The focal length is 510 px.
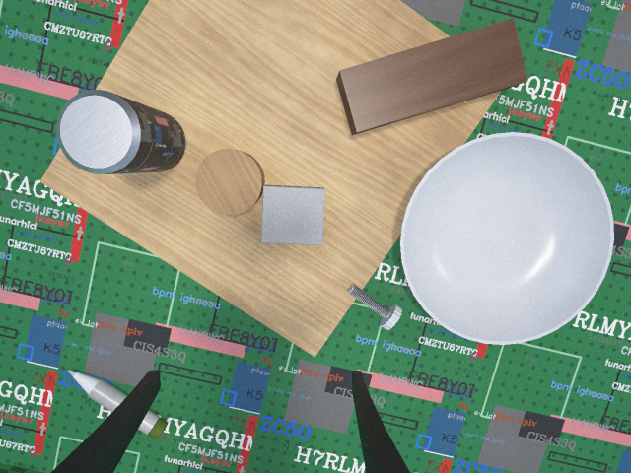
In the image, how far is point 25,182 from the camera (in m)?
0.452

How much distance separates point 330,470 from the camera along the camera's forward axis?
0.498 meters

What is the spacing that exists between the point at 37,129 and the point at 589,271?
0.501 m

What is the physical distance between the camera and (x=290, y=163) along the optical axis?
0.455 meters

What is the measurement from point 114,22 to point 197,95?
0.303ft

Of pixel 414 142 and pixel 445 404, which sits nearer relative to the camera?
pixel 414 142

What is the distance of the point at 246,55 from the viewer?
0.441 m

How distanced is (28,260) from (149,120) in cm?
21.5

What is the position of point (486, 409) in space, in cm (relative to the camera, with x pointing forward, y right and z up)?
(49.3, 16.6, -16.8)

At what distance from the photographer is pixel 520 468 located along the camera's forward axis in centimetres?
50.2

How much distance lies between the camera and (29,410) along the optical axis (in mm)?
482

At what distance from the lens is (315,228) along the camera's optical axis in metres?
0.436

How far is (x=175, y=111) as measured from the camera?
446 millimetres

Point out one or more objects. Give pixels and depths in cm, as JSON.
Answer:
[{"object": "block", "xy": [293, 215], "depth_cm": 43.4}, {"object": "bolt", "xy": [378, 307], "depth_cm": 45.9}, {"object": "can", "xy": [117, 135], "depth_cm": 31.7}, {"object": "marker", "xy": [113, 397], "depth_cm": 46.5}, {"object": "cylinder", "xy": [230, 181], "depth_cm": 42.2}, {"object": "bowl", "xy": [507, 238], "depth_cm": 46.5}]

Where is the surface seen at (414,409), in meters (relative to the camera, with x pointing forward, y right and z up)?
(0.491, 0.096, -0.167)

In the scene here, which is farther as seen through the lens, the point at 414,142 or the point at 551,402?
the point at 551,402

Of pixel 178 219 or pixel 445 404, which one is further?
pixel 445 404

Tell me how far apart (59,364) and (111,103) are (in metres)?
0.284
